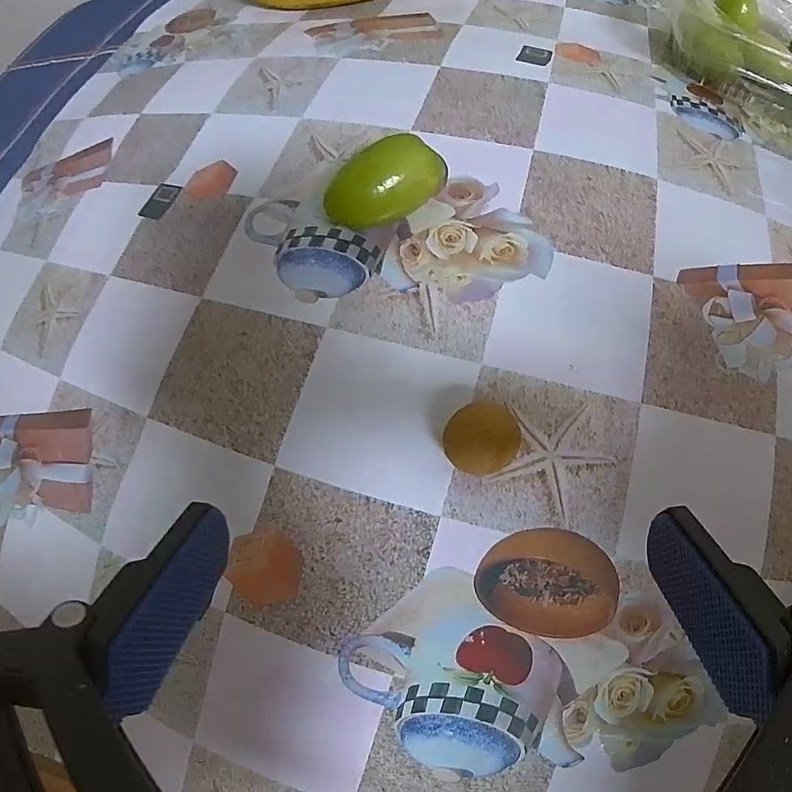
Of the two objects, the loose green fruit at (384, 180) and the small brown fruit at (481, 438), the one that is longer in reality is the loose green fruit.
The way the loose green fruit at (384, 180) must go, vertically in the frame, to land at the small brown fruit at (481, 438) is down.
